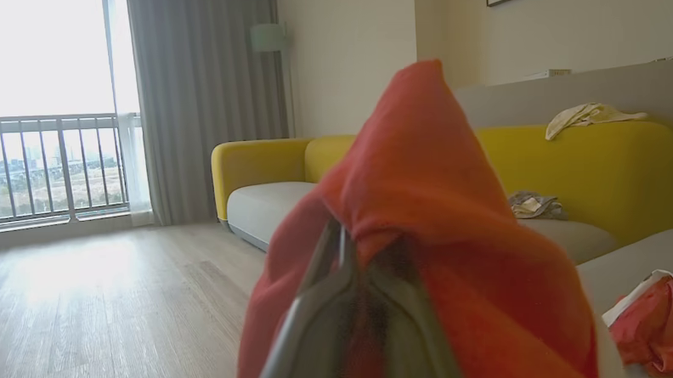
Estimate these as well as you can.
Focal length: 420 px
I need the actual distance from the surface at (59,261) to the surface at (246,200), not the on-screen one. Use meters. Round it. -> 1.2
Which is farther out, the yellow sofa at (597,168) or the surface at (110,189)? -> surface at (110,189)
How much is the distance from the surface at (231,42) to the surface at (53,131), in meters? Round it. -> 1.5
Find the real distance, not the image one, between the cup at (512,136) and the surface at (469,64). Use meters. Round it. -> can't see any cup
